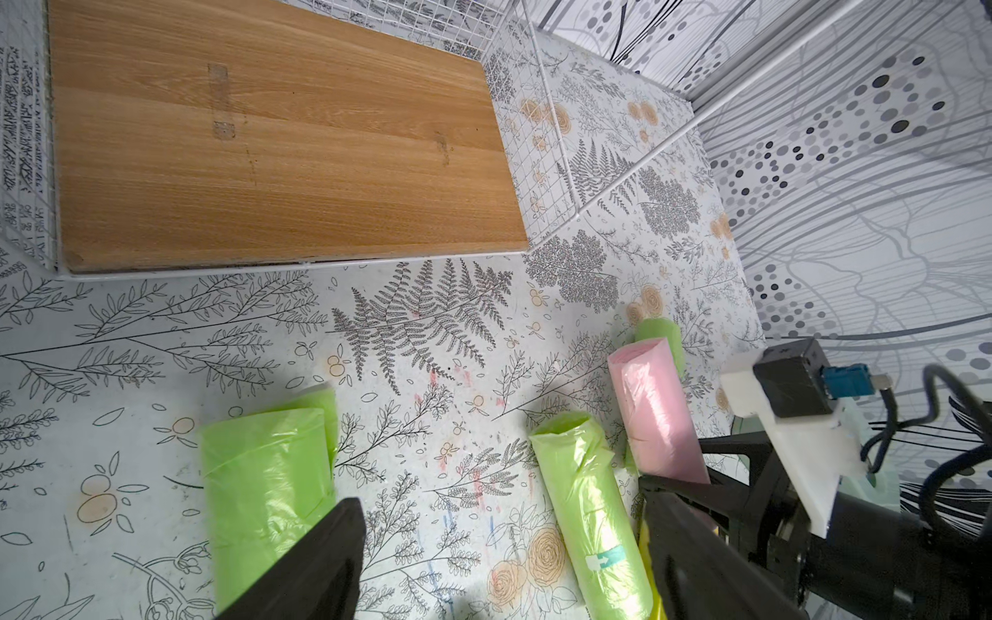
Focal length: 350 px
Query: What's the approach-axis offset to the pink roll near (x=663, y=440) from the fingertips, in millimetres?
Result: About 132 millimetres along the axis.
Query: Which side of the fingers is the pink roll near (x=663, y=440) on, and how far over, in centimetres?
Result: It comes to 12.1 centimetres right.
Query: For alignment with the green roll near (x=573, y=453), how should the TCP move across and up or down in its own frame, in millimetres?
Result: You'd move 54 millimetres right and 119 millimetres down.
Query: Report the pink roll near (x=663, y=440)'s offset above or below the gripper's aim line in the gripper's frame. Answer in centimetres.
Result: Shift 11.1 centimetres down.
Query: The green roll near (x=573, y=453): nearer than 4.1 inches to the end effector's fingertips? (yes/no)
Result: no
